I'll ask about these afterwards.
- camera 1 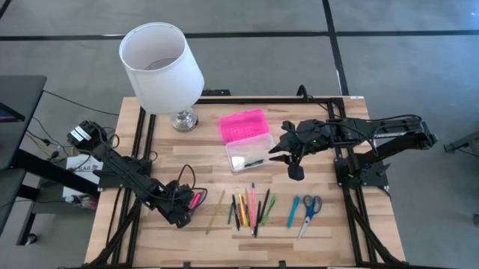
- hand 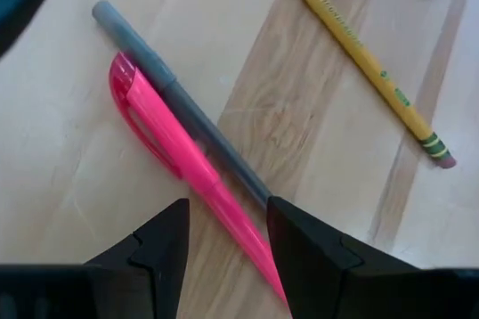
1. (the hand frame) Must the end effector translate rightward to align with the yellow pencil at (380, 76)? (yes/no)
yes
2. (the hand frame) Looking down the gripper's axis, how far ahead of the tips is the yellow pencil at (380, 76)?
5.0cm forward.
